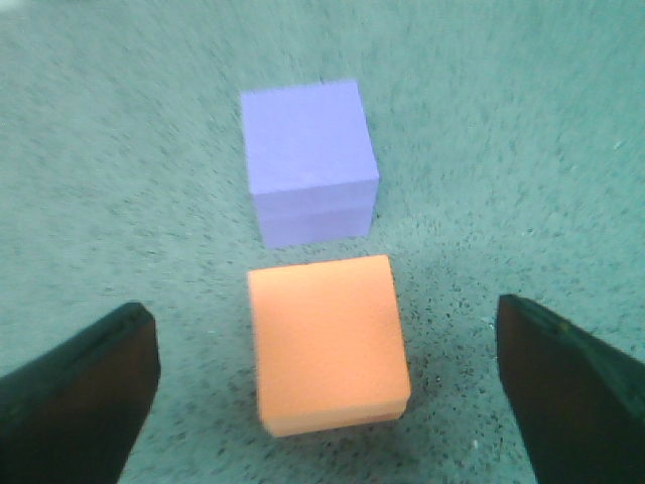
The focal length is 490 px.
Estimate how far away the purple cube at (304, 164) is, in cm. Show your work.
Physical span ≈ 6.0 cm
Edges: (248, 171), (373, 156)
Span in the image = √((373 - 248)² + (171 - 156)²) = 126 px
Distance from the camera = focal length · physical span / span in the image = 490 · 6.0 / 126 = 23.3 cm
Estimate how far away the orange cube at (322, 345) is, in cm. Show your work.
Physical span ≈ 5.7 cm
Edges: (256, 354), (402, 336)
Span in the image = √((402 - 256)² + (354 - 336)²) = 147 px
Distance from the camera = focal length · physical span / span in the image = 490 · 5.7 / 147 = 19.0 cm
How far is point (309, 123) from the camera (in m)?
0.244
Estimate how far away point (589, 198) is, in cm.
29.3
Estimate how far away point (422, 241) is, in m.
0.281
